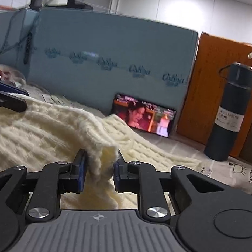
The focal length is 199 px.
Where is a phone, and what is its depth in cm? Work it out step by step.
Location: (143, 118)
Endpoints: (112, 106), (172, 124)
Size in pixels = √((172 − 112)² + (124 − 106)²) = 63 px
True size ≈ 16.1 cm
Depth = focal length × true size ÷ size in pixels = 199 × 16.1 ÷ 63 = 50.9 cm
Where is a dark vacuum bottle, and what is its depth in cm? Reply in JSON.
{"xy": [229, 112], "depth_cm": 37.0}
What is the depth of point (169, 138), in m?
0.476
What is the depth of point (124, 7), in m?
3.978
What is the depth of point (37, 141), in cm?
16.4
